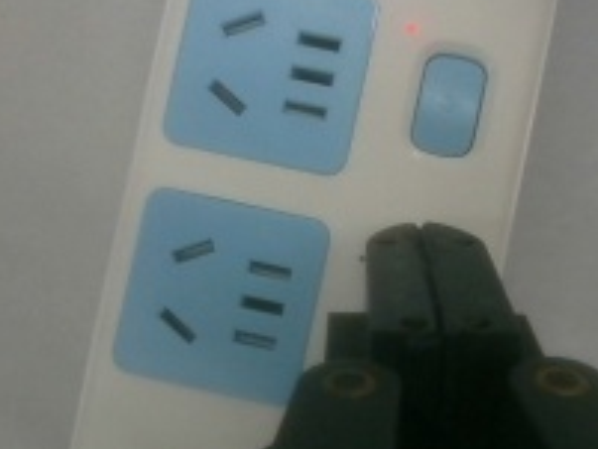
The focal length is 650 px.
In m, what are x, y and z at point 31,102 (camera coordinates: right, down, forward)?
(-0.061, -0.028, 0.155)

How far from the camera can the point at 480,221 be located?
113 millimetres

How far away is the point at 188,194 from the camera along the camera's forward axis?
119 mm

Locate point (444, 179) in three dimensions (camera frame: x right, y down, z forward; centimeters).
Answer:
(2.6, -0.8, 11.4)

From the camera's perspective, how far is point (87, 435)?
4.71 inches

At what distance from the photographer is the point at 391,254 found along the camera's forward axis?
9.6 cm

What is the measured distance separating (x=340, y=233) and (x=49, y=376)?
8.1 centimetres

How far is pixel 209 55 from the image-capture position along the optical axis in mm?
120

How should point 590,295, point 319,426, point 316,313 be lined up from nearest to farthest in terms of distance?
point 319,426 < point 316,313 < point 590,295

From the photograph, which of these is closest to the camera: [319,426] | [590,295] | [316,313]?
[319,426]

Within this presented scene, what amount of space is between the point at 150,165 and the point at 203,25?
27 millimetres

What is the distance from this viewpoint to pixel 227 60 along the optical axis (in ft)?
0.39

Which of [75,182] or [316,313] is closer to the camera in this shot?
[316,313]

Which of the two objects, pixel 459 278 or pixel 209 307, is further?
pixel 209 307

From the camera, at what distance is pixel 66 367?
0.498 ft

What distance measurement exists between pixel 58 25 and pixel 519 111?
106 mm

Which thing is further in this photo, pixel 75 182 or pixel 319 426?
pixel 75 182

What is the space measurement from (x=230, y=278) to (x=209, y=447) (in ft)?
0.10

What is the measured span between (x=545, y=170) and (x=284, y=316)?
69 mm

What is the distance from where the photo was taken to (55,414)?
0.498 feet

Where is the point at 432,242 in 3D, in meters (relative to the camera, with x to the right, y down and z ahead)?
(0.022, 0.003, 0.104)

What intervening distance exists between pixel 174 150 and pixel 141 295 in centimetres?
2.7

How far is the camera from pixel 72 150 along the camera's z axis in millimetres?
153
